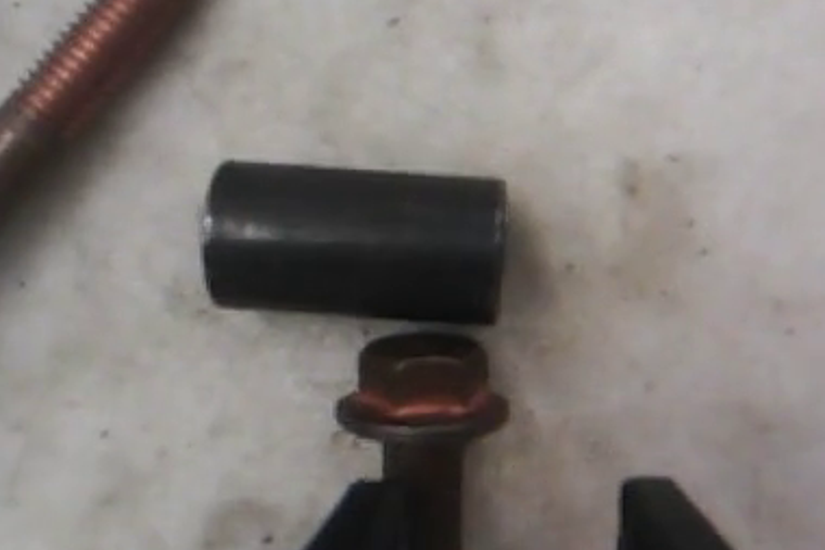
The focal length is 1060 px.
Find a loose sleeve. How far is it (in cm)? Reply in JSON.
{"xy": [354, 242], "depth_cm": 11.9}
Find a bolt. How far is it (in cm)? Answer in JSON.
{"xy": [428, 507], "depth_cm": 12.4}
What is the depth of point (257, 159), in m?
0.13
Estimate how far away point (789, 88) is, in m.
0.13
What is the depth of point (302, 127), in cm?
13.3
